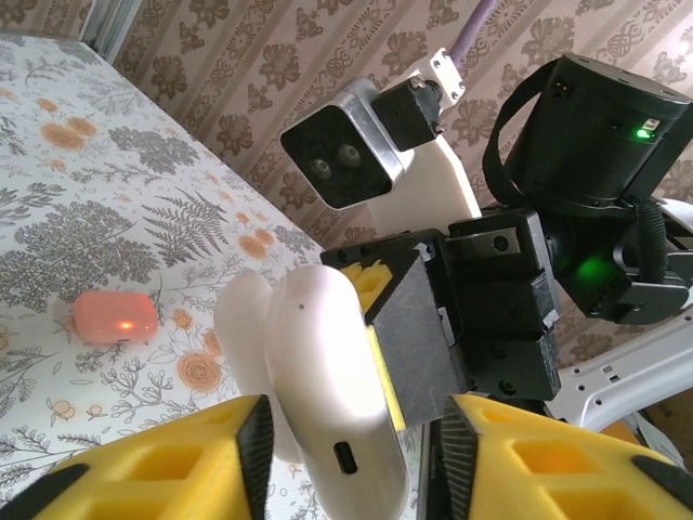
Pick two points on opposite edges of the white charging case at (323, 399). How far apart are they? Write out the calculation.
Physical size ≈ 2.1 cm
Edge pixels: (284, 411), (380, 384)
Apparent size = √((380 − 284)² + (411 − 384)²) = 100 px
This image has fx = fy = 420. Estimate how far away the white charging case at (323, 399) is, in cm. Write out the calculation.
Depth = focal length × physical size ÷ apparent size = 420 × 2.1 ÷ 100 = 8.8 cm
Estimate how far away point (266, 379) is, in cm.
10.6
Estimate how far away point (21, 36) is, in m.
0.53
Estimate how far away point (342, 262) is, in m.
0.20
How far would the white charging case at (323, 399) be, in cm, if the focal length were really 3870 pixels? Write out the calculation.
Depth = focal length × physical size ÷ apparent size = 3870 × 2.1 ÷ 100 = 81.3 cm
